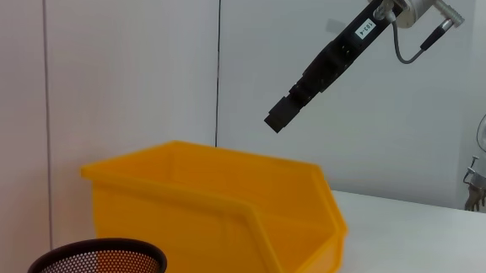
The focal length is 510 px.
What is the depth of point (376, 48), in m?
0.793
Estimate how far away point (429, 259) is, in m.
0.587
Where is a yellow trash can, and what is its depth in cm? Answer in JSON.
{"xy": [248, 227], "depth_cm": 39.8}
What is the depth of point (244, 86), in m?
0.863
